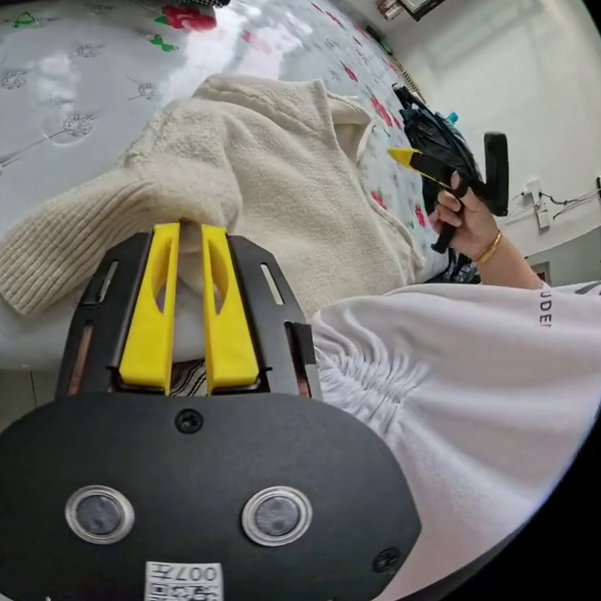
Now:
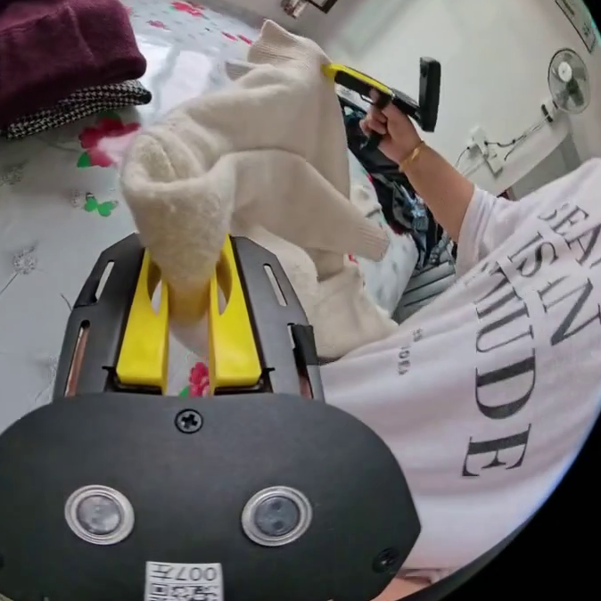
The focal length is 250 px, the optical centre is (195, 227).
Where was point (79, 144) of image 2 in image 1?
[160, 11]
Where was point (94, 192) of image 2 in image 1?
[162, 36]
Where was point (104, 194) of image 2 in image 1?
[169, 40]
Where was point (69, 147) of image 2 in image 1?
[151, 9]
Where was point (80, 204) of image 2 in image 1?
[148, 38]
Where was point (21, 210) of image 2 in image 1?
[100, 27]
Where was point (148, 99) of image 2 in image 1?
[227, 2]
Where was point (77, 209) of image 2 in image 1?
[145, 39]
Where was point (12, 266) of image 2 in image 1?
[77, 51]
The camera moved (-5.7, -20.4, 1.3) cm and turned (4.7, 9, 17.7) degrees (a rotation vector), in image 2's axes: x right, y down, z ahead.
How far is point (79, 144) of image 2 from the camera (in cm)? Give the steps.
Same point in image 1: (160, 11)
Lens distortion: too large to triangulate
Depth ≈ 37.2 cm
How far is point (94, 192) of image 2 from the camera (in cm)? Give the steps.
Same point in image 1: (162, 36)
Lens distortion: too large to triangulate
Depth ≈ 34.4 cm
